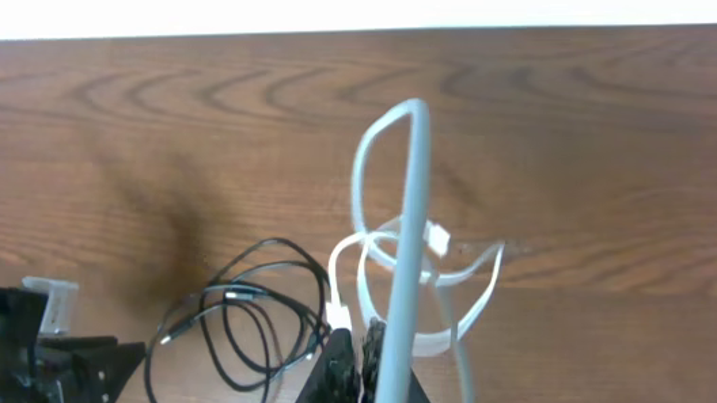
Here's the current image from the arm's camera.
1. If I'm looking through this camera, how far away is point (x=702, y=364)? I need it in centimetres.
46 cm
2. Distance of point (x=326, y=253) relative to point (x=105, y=61)? I need it in centimetres.
45 cm
3. For point (x=105, y=171) and point (x=585, y=311), which is farther from the camera?
Point (x=105, y=171)
4. Tell me whether point (x=326, y=253) is closer to the camera than point (x=105, y=61). (Y/N)
Y
5. Work out how far point (x=181, y=270) is from the camera's viewpoint. I need it in centimetres.
54 cm
6. What is the Euclidean distance between point (x=427, y=334) and point (x=702, y=364)? I need it in centimetres.
28 cm
